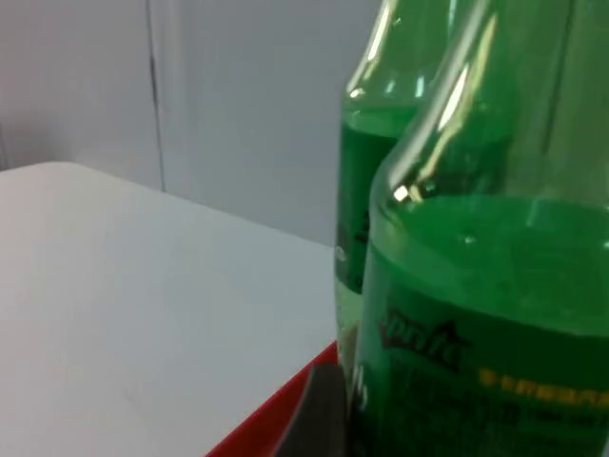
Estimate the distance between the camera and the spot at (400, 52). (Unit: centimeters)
19.2cm.
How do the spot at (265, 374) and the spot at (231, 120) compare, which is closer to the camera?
The spot at (265, 374).
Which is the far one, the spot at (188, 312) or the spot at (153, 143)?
The spot at (153, 143).
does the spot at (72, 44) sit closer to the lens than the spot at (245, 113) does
Nope.
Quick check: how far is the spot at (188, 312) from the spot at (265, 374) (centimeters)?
9.4cm.
